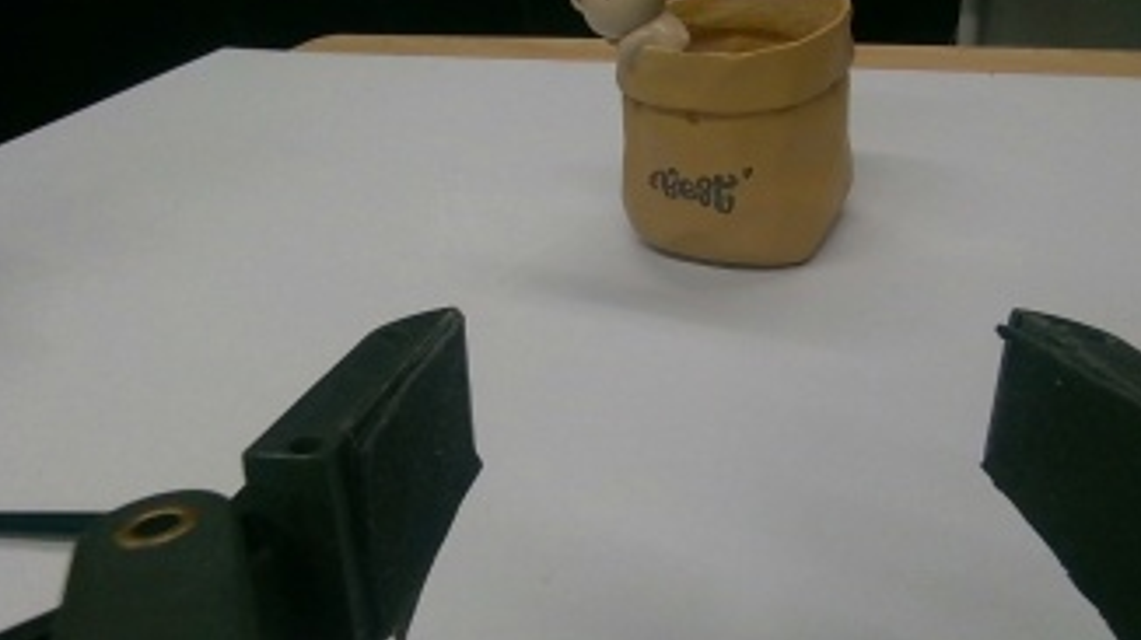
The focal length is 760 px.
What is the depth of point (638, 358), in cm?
24.0
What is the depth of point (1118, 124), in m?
0.318
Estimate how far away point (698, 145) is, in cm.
24.0
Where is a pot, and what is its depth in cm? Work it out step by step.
Position in the image: (736, 138)
Endpoints: (624, 127), (848, 127)
Size in the image = 848 − 624 = 224 px
True size ≈ 7.4 cm
Depth = focal length × true size / size in the image = 760 × 7.4 / 224 = 25.1 cm
